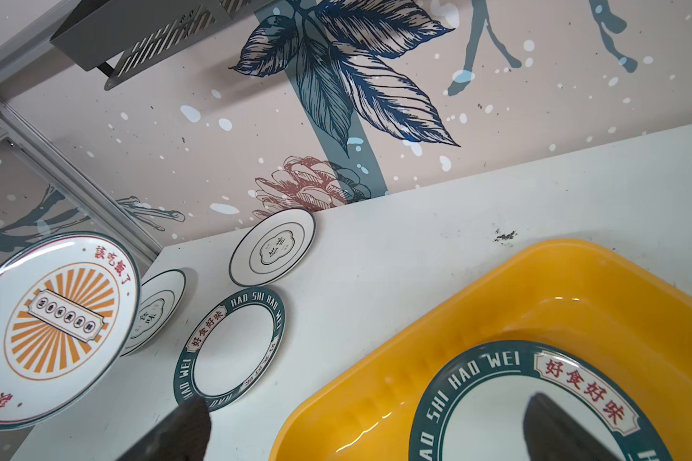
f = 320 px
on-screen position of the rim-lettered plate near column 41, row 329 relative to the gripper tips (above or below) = above
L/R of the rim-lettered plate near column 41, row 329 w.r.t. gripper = left
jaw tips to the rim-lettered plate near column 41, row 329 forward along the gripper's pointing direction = 0.177 metres
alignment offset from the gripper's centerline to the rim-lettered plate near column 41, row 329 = 0.327 metres to the left; 0.138 metres down
